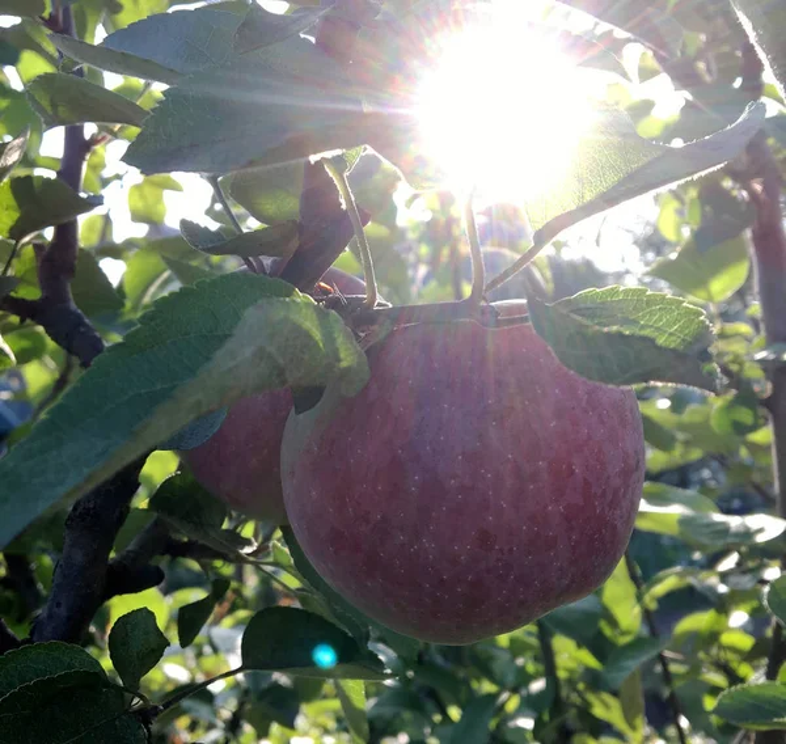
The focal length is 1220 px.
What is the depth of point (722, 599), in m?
0.599
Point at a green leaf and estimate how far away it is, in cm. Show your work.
Location: (248, 113)
Edge pixels: (130, 147), (350, 87)
Size in pixels = √((350 - 130)² + (147 - 87)²) = 228 px
Real size ≈ 4.6 cm
Distance from the camera = focal length × real size / size in pixels = 1220 × 4.6 / 228 = 24.6 cm
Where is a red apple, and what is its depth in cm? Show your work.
Location: (465, 482)
Edge pixels: (287, 506), (643, 459)
Size in pixels = √((643 - 287)² + (506 - 459)²) = 359 px
Real size ≈ 8.0 cm
Distance from the camera = focal length × real size / size in pixels = 1220 × 8.0 / 359 = 27.2 cm
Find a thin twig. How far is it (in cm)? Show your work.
Location: (660, 655)
Edge pixels: (628, 550), (687, 743)
Size in pixels = √((687 - 628)² + (743 - 550)²) = 202 px
Real size ≈ 9.6 cm
Distance from the camera = focal length × real size / size in pixels = 1220 × 9.6 / 202 = 58.0 cm
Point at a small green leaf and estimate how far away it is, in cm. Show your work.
Location: (629, 337)
Edge pixels: (532, 318), (709, 353)
Size in pixels = √((709 - 532)² + (353 - 318)²) = 180 px
Real size ≈ 3.6 cm
Distance from the camera = focal length × real size / size in pixels = 1220 × 3.6 / 180 = 24.4 cm
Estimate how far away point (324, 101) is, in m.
0.252
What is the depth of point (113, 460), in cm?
20.0
